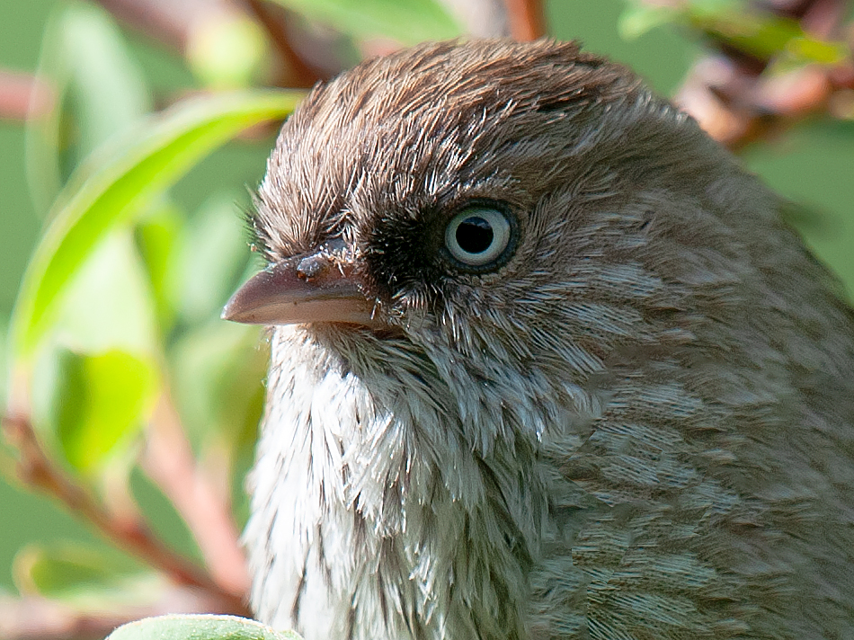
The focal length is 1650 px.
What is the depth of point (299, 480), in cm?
10.5
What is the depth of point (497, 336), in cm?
10.1
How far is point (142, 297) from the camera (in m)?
0.12
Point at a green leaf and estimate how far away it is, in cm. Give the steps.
Position in the image: (128, 193)
Edges: (12, 325), (260, 91)
Apparent size = √((260 − 12)² + (325 − 91)²) = 341 px
Actual size ≈ 2.2 cm
Distance = focal length × actual size ÷ apparent size = 1650 × 2.2 ÷ 341 = 10.6 cm
